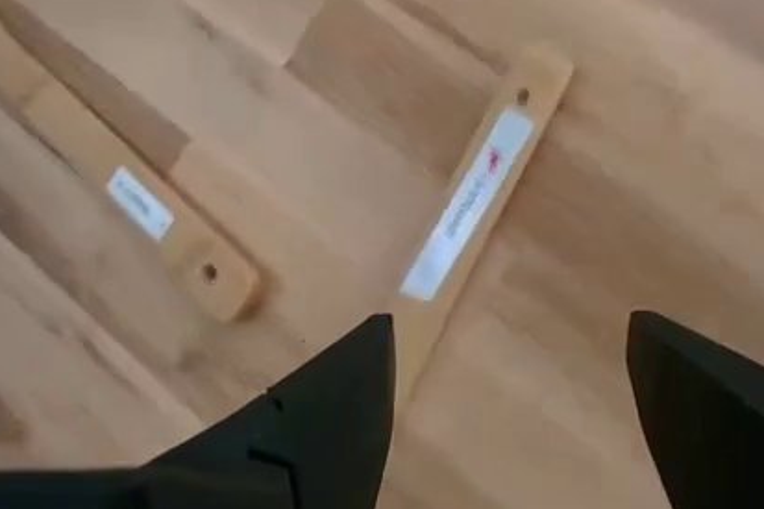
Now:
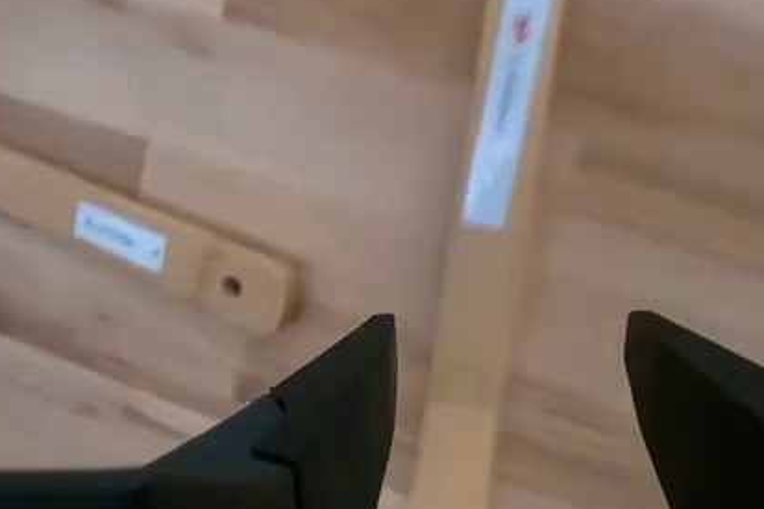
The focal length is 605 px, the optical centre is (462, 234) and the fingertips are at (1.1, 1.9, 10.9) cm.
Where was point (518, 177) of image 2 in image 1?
[453, 269]
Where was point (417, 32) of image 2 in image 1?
[420, 132]
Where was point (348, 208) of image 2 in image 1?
[321, 245]
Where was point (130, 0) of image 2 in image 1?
[218, 30]
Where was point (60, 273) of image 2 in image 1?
[83, 215]
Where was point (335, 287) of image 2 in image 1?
[289, 303]
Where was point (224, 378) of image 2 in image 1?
[174, 344]
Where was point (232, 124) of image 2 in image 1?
[258, 150]
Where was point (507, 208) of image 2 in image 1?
[438, 289]
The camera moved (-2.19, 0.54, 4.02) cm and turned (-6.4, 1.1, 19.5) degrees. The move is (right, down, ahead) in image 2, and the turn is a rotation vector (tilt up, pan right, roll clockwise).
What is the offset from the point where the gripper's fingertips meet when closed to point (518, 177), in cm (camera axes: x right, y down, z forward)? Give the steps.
Match in image 1: (453, 269)
Lens distortion: small
Without the rotation = (453, 269) rotated by (6.4, -1.1, -19.5) degrees = (442, 206)
Shift in x = 442 - 518 = -76 px
Pixels from centre = 442 - 462 = -20 px
Depth = (focal length · move right - pixels from centre · move ahead) / shift = (605 · (-2.19) - (-20) · 4.02) / (-76) = (-1324.95 - (-80.4)) / (-76) = -1244.55 / (-76) = 16.4 cm
Right of the camera = (x - centre x) · depth / focal length = (518 - 462) · 16.4 / 605 = 1.5 cm
Down from the camera = (y - centre y) · depth / focal length = (177 - 234) · 16.4 / 605 = -1.5 cm
From the fingertips = (right, down, depth) - fingertips = (1.5, -1.5, 16.4) - (1.1, 1.9, 10.9) = (0.4, -3.4, 5.5) cm
Between the fingers? no
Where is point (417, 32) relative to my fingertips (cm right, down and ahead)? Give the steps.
Match in image 1: (420, 132)
Lens distortion: small
Without the rotation = (420, 132) rotated by (6.4, -1.1, -19.5) degrees = (363, 85)
Shift in x = 363 - 417 = -54 px
Pixels from centre = 363 - 462 = -99 px
Depth = (focal length · move right - pixels from centre · move ahead) / shift = (605 · (-2.19) - (-99) · 4.02) / (-54) = (-1324.95 - (-397.98)) / (-54) = -926.97 / (-54) = 17.2 cm
Right of the camera = (x - centre x) · depth / focal length = (417 - 462) · 17.2 / 605 = -1.3 cm
Down from the camera = (y - centre y) · depth / focal length = (32 - 234) · 17.2 / 605 = -5.7 cm
From the fingertips = (right, down, depth) - fingertips = (-1.3, -5.7, 17.2) - (1.1, 1.9, 10.9) = (-2.4, -7.6, 6.3) cm
Between the fingers? no
